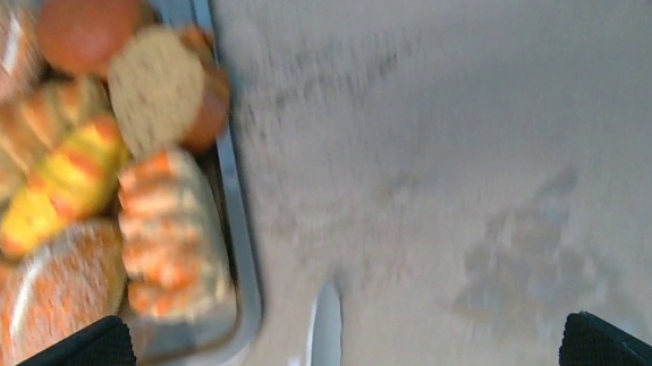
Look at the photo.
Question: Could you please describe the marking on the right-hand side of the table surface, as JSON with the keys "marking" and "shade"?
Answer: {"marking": "irregular blotchy stain", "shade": "darker than the surrounding surface"}

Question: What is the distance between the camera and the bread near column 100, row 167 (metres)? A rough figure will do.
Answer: Looks like 0.32 m.

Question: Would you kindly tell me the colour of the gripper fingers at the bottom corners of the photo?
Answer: Black

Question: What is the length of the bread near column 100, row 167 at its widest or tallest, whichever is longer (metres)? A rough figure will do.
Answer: 0.12 m.

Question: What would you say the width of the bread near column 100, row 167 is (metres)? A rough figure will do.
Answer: Roughly 0.05 m.

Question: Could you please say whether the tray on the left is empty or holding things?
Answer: Holding things

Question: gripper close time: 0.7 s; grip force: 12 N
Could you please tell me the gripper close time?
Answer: 0.7 s

